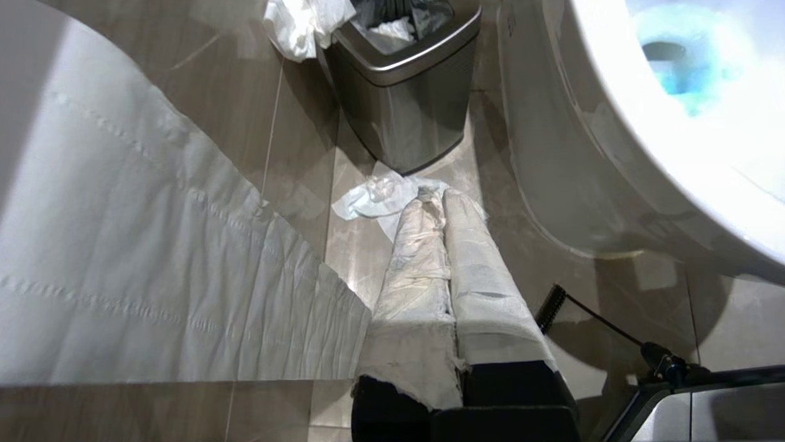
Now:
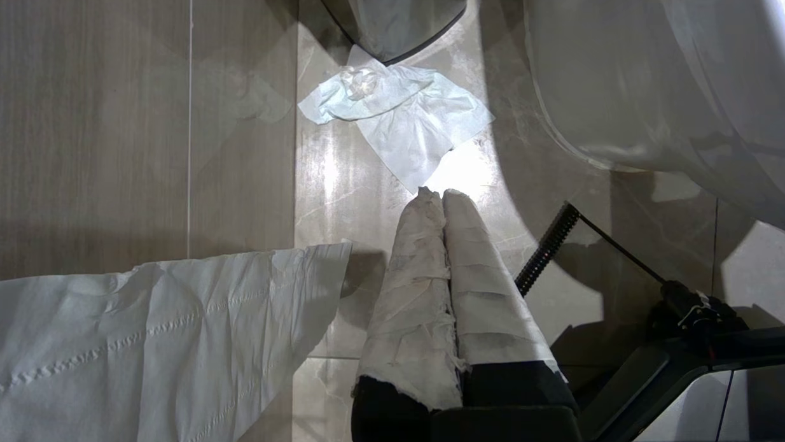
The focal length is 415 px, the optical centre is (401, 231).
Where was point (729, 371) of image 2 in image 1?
[689, 393]
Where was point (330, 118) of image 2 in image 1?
[356, 215]
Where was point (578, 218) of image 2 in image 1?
[566, 297]
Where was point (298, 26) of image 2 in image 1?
[336, 149]
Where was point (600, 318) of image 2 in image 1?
[598, 392]
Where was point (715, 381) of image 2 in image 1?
[678, 403]
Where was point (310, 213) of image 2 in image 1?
hidden
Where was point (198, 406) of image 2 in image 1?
[274, 323]
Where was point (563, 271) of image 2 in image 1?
[558, 346]
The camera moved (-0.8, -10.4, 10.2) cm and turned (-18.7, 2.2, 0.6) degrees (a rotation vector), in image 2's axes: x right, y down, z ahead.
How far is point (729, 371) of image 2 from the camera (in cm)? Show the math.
In image 1: (689, 393)
Lens distortion: small
Corrected for the turn = (689, 393) rotated by (18.7, -2.2, -0.6) degrees = (649, 245)
Shift in y = 245 - 371 = -126 px
Pixels from centre = 245 - 231 = 14 px
Depth = (focal length · move down - pixels from centre · move ahead) / shift = (415 · (-10.4) - 14 · 10.2) / (-126) = (-4316 - 142.8) / (-126) = -4458.8 / (-126) = 35.4 cm
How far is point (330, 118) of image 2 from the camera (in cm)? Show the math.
In image 1: (356, 215)
Lens distortion: small
Corrected for the turn = (356, 215) rotated by (18.7, -2.2, -0.6) degrees = (335, 73)
Shift in y = 73 - 118 = -45 px
Pixels from centre = 73 - 231 = -158 px
Depth = (focal length · move down - pixels from centre · move ahead) / shift = (415 · (-10.4) - (-158) · 10.2) / (-45) = (-4316 - (-1611.6)) / (-45) = -2704.4 / (-45) = 60.1 cm
